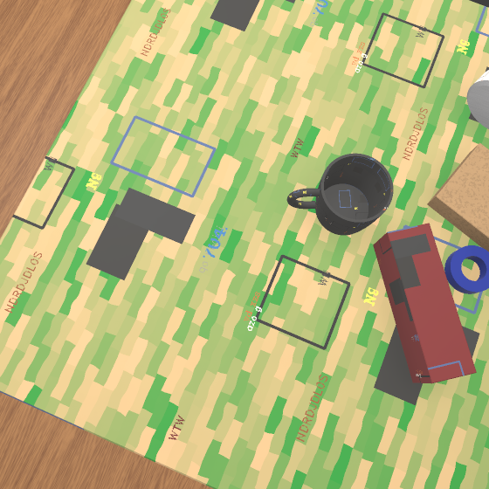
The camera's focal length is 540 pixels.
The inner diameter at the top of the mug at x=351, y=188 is 8 centimetres.
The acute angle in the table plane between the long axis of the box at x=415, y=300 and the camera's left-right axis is 77°.
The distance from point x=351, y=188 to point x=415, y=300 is 18 centimetres.
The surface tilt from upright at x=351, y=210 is 90°.
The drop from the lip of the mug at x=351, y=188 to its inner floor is 8 centimetres.
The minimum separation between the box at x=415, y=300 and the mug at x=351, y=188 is 2 centimetres.
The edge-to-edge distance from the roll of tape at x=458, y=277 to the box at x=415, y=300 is 3 centimetres.
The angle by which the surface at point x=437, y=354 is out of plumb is 90°.
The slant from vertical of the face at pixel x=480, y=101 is 0°.
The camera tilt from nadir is 14°.
